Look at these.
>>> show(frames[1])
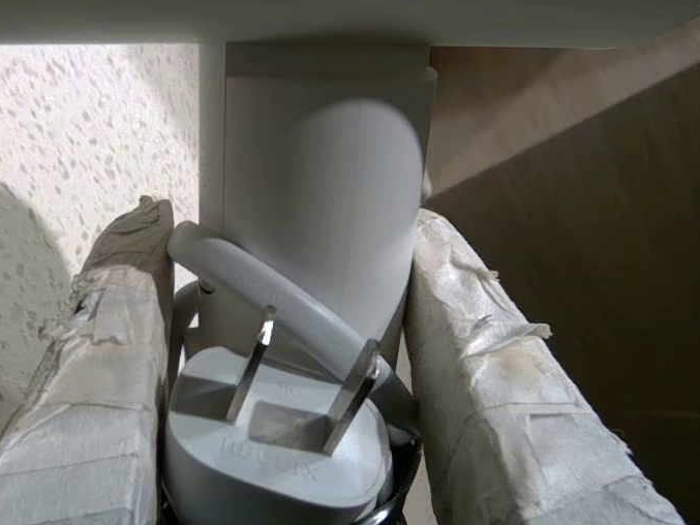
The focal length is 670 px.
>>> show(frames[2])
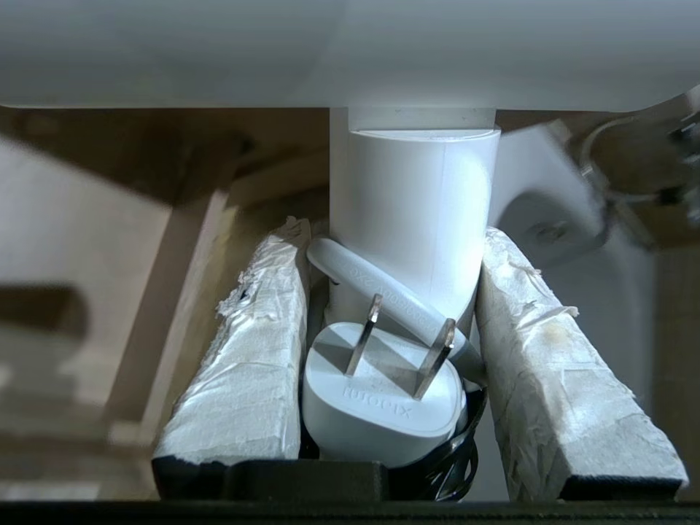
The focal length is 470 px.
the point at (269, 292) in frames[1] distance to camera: 3.9 in.
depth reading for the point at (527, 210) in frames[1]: 20.1 in.
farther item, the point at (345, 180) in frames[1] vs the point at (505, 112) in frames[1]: The point at (505, 112) in frames[1].
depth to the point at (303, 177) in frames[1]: 3.8 in.
